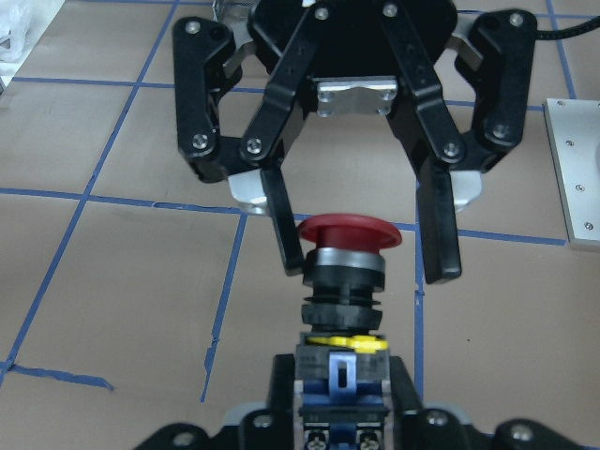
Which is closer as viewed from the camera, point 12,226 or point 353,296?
point 353,296

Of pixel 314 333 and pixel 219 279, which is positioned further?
pixel 219 279

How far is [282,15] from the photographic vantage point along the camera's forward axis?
0.555 ft

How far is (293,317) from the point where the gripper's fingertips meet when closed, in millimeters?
372

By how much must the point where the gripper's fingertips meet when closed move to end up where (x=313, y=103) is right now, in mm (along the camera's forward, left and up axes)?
(11, 8, 106)

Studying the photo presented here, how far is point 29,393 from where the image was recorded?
497 mm

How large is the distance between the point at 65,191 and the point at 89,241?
0.338ft

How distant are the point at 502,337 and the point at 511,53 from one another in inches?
16.69

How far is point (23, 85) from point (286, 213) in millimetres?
815

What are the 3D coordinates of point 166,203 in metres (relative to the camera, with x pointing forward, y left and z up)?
(0.621, 0.194, 0.033)

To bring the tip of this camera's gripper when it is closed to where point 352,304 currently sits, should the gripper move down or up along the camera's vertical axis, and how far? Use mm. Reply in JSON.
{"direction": "up", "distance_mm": 33}

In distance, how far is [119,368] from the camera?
50.6 centimetres

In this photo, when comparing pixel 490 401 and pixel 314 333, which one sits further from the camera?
pixel 490 401

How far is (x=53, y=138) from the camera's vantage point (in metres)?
0.695

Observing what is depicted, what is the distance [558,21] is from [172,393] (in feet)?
2.875

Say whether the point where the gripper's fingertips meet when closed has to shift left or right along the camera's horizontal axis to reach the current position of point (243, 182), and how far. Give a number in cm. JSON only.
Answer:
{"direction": "left", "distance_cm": 3.4}

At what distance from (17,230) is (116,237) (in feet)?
0.485

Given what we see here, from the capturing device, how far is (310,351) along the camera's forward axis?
13.2 centimetres

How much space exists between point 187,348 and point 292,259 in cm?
41.3

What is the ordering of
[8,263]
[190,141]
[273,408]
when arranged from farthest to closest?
[8,263], [190,141], [273,408]

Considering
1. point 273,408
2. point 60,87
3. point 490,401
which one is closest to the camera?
point 273,408

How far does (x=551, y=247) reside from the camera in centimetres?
56.0

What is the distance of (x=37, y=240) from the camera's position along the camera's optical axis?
601mm

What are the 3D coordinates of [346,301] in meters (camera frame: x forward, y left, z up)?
(0.138, -0.014, -0.024)

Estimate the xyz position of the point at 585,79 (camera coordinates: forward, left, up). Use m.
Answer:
(0.707, -0.462, 0.241)

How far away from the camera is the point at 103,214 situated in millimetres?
617

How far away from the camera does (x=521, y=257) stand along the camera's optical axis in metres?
0.554
